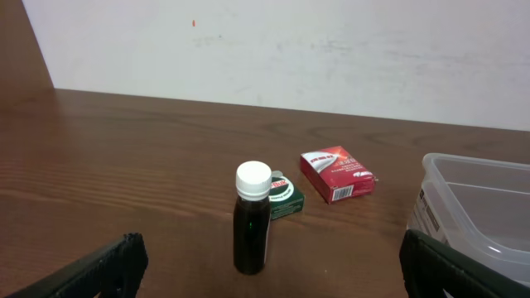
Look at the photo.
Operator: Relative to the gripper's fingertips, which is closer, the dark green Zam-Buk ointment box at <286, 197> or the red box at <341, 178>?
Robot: The dark green Zam-Buk ointment box.
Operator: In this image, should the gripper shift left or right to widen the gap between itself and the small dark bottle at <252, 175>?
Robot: Right.
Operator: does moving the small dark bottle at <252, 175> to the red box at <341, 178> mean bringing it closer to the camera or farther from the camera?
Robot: Farther.
